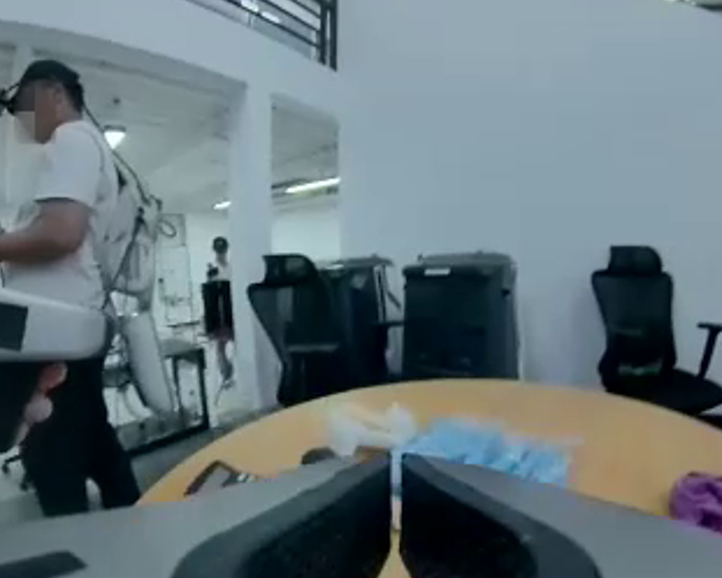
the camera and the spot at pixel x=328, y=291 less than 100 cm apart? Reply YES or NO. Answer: NO
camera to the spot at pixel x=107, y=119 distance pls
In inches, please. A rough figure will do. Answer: 101 in
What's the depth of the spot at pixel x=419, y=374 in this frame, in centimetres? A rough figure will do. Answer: 181 cm
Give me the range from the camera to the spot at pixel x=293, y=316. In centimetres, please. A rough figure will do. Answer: 179 cm
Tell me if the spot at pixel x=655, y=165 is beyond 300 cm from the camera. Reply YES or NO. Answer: NO
